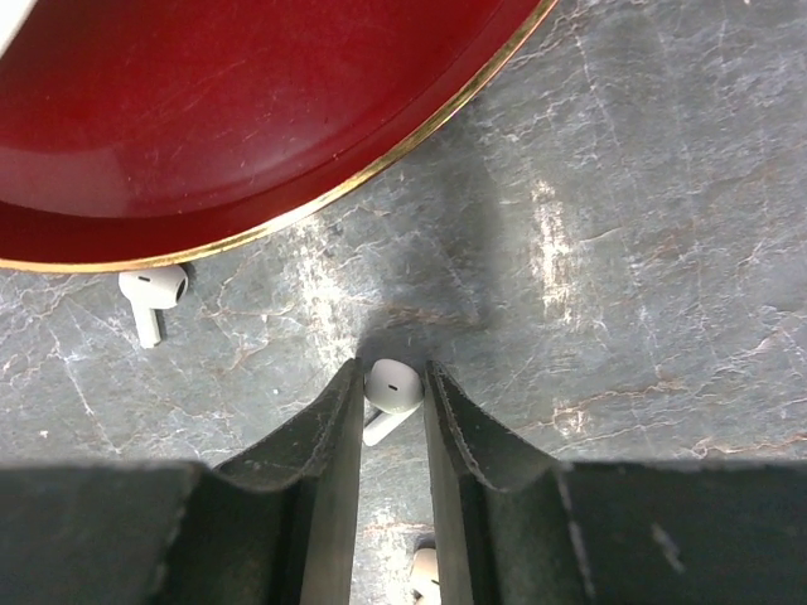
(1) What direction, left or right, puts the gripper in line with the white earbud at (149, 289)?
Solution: left
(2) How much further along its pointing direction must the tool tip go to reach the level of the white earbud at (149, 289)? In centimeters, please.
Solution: 1.5
